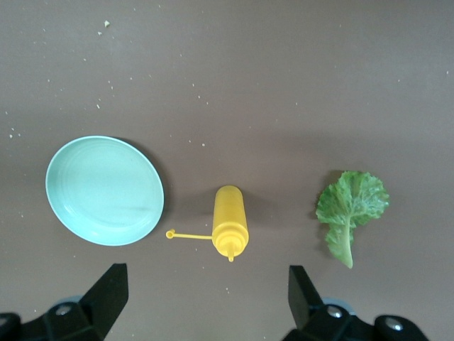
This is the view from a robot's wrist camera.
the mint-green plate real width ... 0.197 m.
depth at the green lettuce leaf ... 0.462 m.
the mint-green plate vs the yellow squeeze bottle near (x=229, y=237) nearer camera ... The yellow squeeze bottle.
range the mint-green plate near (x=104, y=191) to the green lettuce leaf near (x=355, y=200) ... 0.432 m.
